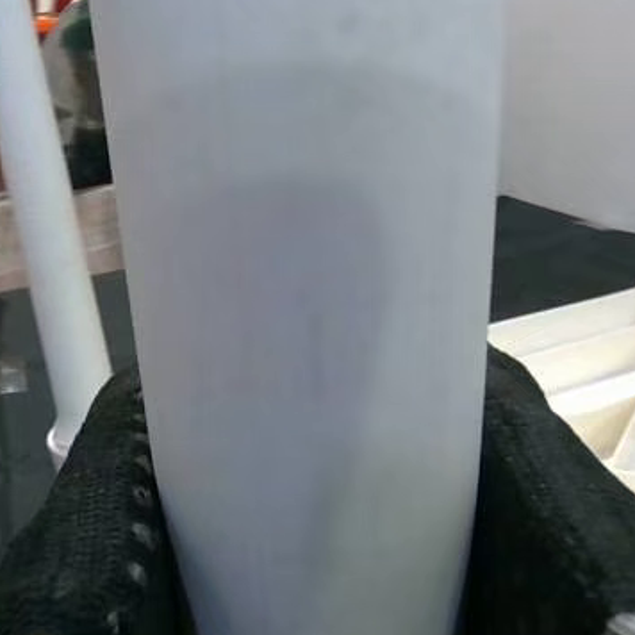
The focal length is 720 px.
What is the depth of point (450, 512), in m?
0.06
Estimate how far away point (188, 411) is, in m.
0.06
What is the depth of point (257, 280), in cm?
5.7
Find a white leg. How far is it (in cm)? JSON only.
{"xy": [298, 65], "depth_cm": 5.4}
